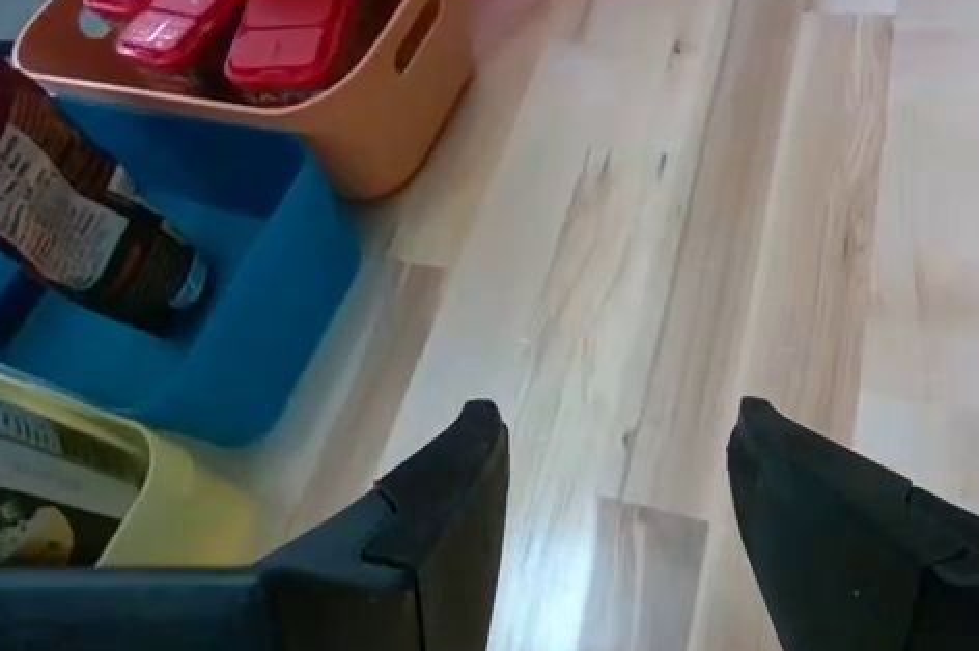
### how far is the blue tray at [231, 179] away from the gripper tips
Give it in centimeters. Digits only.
29.1

